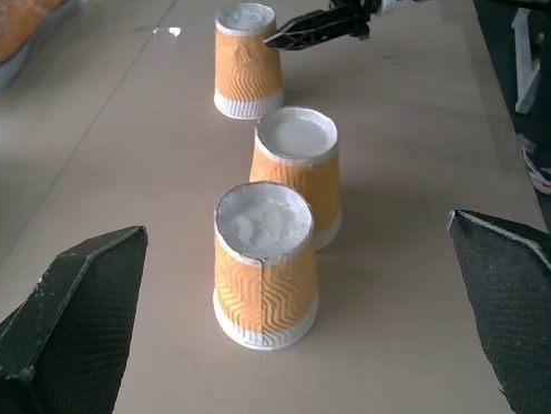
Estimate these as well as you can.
**Please report the distance between the lens and the surface at x=218, y=31.**
36.9cm

**How far off is the surface at x=149, y=64 from whoever took this picture?**
47.3cm

**What's the range from the camera to the surface at x=144, y=81?**
45.2cm

